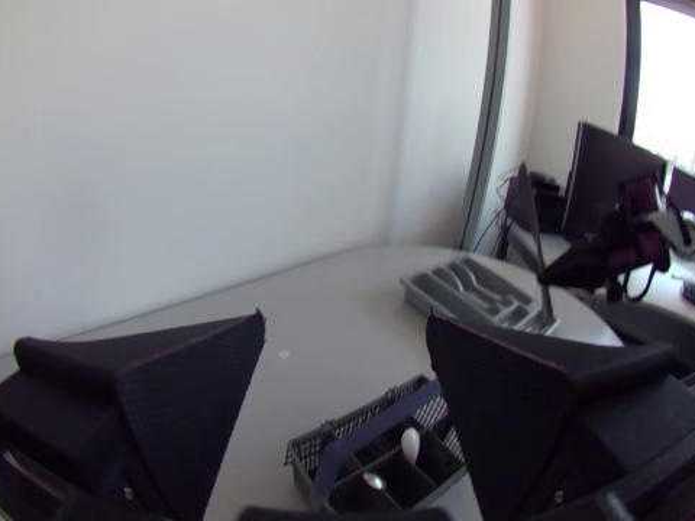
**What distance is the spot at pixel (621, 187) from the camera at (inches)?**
12.6

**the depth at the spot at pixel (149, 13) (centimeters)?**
39.7

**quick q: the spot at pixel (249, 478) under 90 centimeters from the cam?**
yes

